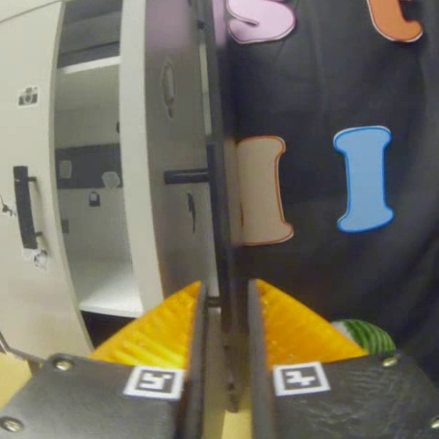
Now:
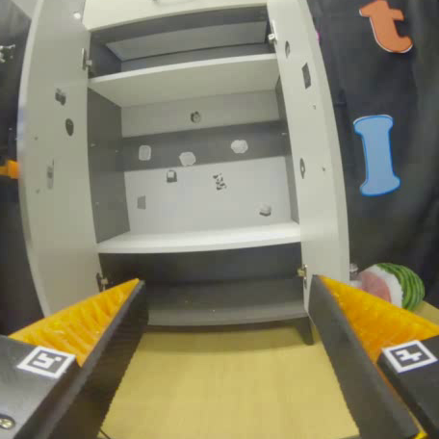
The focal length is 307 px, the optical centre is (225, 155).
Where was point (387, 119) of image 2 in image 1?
[382, 132]
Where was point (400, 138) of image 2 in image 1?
[397, 157]
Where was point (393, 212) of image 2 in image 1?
[379, 253]
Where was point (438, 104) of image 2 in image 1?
out of view
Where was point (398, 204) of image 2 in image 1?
[387, 243]
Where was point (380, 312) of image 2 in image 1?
on the gripper
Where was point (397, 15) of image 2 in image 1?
out of view
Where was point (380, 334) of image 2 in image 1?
on the gripper
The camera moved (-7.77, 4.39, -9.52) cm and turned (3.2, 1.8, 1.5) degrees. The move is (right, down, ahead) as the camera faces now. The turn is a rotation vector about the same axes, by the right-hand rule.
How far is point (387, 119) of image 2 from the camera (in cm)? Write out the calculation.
Match in image 1: (382, 132)
Lens distortion: too large to triangulate
Depth ≈ 41.7 cm
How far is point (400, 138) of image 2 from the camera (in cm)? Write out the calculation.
Match in image 1: (397, 157)
Lens distortion: too large to triangulate
Depth ≈ 41.0 cm
